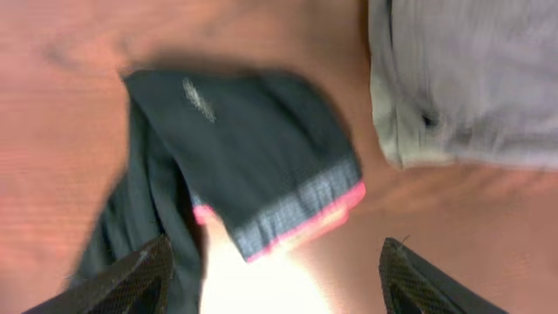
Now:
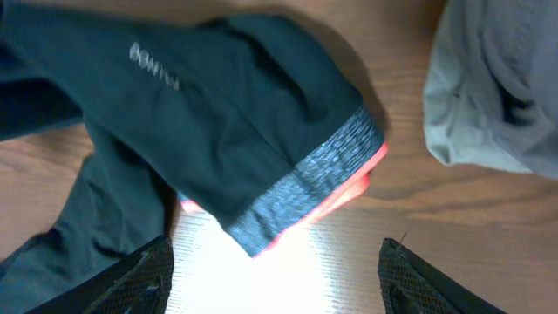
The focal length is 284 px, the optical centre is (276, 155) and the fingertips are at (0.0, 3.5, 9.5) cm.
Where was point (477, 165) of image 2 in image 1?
[420, 167]
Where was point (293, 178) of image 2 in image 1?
[294, 198]
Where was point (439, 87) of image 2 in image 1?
[382, 114]
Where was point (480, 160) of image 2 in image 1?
[421, 163]
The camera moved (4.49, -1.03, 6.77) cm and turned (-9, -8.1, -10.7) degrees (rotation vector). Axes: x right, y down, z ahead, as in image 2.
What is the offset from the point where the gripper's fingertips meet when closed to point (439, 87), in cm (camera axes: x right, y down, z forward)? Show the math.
Same point in image 1: (382, 114)
Lens distortion: small
With the camera's turn undone = (382, 114) rotated by (9, 8.1, 10.7) degrees = (446, 90)
Shift in x = 446 − 439 = 7 px, too small to triangulate
Depth by eye ≈ 23.3 cm
Right of the camera ≈ 13.6 cm
Down from the camera ≈ -5.6 cm
Offset = (right, down, depth) − fingertips = (13.6, -5.6, 23.3) − (0.0, 3.5, 9.5) = (13.6, -9.1, 13.8) cm
Would the fingertips close on that exact spot? no
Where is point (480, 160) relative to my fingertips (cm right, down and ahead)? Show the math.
Same point in image 1: (421, 163)
Lens distortion: small, but the parallax is too slight for a reliable depth
Depth by eye ≈ 21.5 cm
Right of the camera ≈ 15.7 cm
Down from the camera ≈ 0.3 cm
Offset = (right, down, depth) − fingertips = (15.7, 0.3, 21.5) − (0.0, 3.5, 9.5) = (15.7, -3.2, 12.0) cm
Would the fingertips close on that exact spot? no
